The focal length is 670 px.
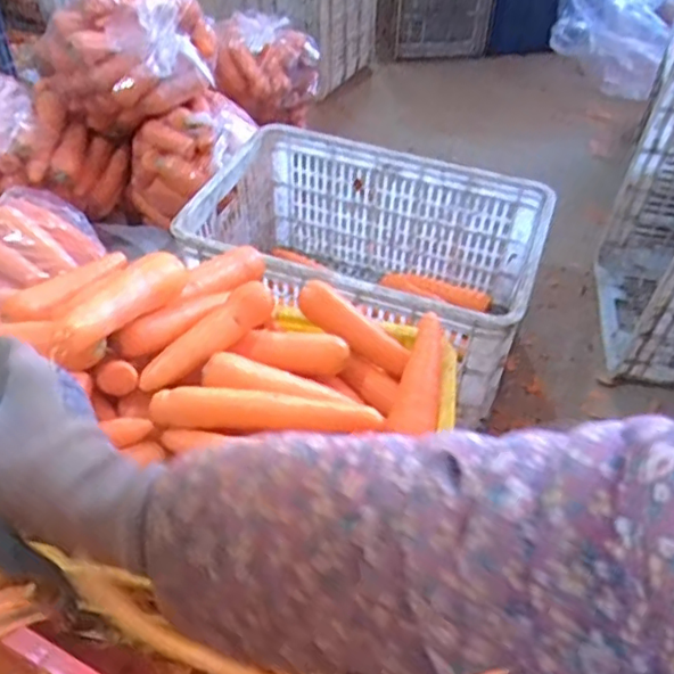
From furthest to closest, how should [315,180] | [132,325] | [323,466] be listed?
[315,180]
[132,325]
[323,466]

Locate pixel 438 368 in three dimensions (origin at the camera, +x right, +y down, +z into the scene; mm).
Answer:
(115, 35, 759)

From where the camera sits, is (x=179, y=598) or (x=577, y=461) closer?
(x=577, y=461)

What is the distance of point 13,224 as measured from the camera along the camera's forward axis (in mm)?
1105

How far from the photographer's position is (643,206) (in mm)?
1339

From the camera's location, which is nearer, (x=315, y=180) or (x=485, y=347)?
(x=485, y=347)

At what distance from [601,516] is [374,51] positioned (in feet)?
8.269

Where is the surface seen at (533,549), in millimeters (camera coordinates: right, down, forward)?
(73, 79, 250)

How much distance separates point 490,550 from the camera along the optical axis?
9.86 inches

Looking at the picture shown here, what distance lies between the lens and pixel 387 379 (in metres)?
0.810

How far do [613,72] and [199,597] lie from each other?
2.566 metres

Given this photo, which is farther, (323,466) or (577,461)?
(323,466)

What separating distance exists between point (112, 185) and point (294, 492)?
1375mm

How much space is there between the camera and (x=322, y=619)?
272 millimetres

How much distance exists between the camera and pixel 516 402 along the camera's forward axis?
115.0 centimetres

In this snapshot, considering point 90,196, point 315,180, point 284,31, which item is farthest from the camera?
point 284,31

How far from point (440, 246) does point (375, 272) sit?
0.167 m

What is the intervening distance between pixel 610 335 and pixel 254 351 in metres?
0.806

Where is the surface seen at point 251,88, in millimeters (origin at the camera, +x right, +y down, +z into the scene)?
(-206, -595, 1609)

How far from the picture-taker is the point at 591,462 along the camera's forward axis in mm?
255

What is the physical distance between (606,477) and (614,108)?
7.002 ft

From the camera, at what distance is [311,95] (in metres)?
1.782

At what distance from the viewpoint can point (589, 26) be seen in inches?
101.00
